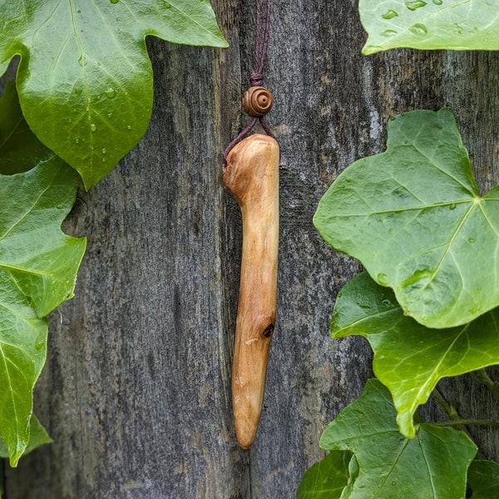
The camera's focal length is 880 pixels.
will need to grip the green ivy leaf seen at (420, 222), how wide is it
6.7 cm
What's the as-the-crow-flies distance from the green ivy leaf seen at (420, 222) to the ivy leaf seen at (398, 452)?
7.6 cm
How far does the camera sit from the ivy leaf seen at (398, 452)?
28.9 cm
